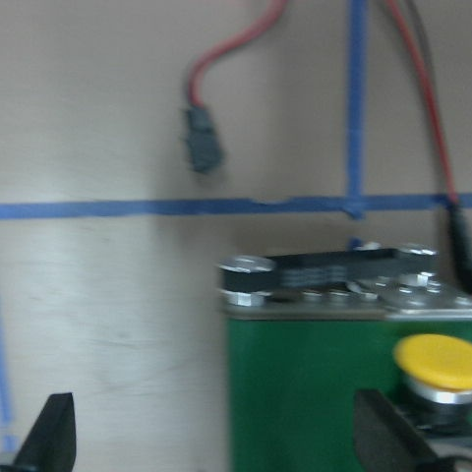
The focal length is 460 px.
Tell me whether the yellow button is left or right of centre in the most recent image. Right
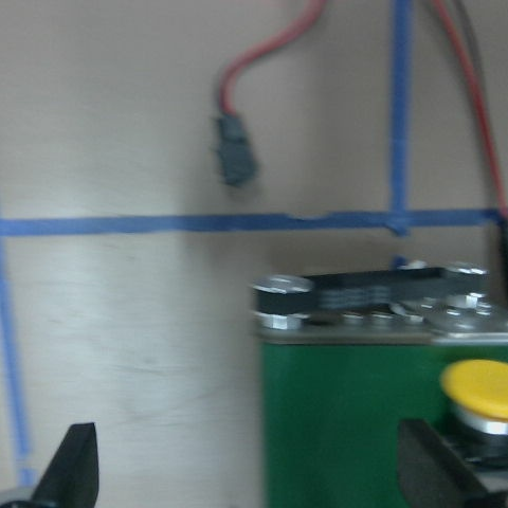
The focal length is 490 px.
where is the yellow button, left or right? Right
